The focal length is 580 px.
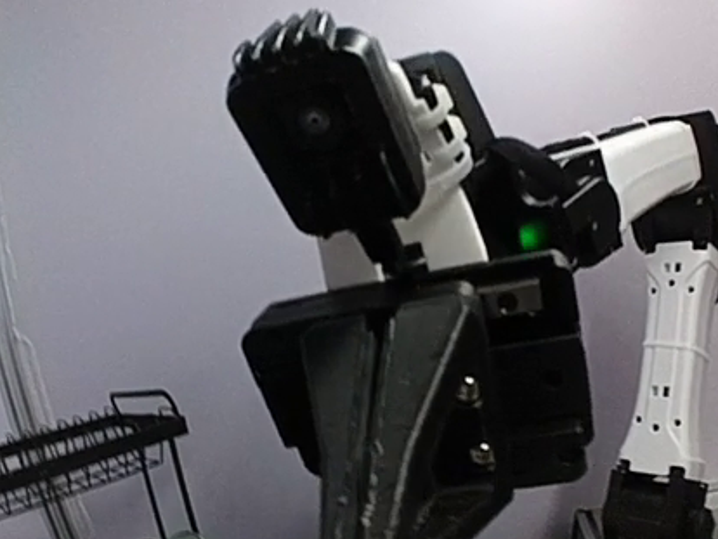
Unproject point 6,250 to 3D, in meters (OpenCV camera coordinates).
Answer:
(-0.513, -0.041, 0.748)

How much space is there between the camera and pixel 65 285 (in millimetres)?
732

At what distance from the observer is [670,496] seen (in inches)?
14.42

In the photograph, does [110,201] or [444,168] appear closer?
[444,168]

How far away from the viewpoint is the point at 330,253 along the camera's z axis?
0.17m

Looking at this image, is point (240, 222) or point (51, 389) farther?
point (51, 389)

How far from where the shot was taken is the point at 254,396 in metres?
0.69

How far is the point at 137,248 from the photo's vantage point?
2.312 ft

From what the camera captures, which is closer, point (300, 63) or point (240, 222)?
point (300, 63)

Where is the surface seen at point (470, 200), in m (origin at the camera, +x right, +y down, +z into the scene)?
(0.046, -0.029, 0.236)

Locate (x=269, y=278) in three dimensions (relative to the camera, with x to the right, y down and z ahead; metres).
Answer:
(-0.104, 0.009, 0.674)

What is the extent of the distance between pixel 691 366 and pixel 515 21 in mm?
415

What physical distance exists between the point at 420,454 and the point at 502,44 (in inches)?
23.20

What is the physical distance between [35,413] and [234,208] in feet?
1.43

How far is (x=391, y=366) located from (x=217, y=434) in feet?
2.06

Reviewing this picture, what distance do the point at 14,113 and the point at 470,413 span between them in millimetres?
833

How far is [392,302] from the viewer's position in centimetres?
15.4

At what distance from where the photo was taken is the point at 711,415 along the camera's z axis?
0.59 meters

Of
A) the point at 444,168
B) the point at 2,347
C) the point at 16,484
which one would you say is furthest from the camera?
the point at 2,347

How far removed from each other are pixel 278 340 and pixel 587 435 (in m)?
0.10

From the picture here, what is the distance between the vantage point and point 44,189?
72.8 cm

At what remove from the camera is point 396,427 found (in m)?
0.12

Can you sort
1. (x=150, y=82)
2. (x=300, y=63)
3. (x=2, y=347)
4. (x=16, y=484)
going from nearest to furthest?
(x=300, y=63), (x=16, y=484), (x=150, y=82), (x=2, y=347)
